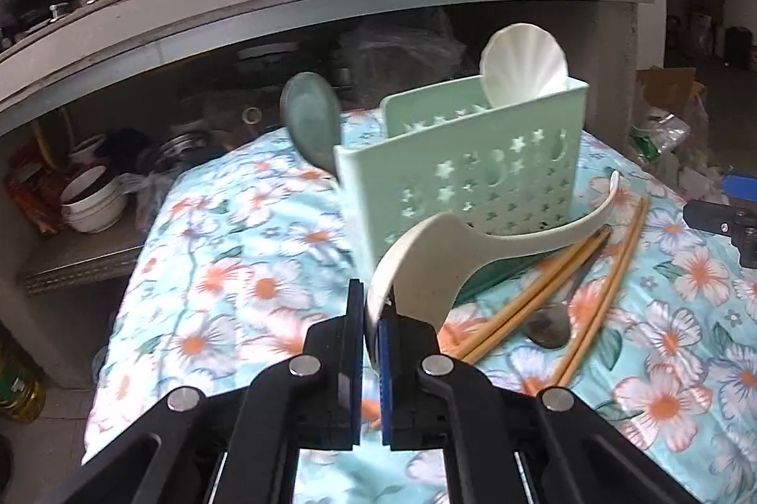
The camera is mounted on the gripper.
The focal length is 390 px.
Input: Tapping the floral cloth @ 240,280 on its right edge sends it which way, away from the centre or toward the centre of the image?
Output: away from the centre
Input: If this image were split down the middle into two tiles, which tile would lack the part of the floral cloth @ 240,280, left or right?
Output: right
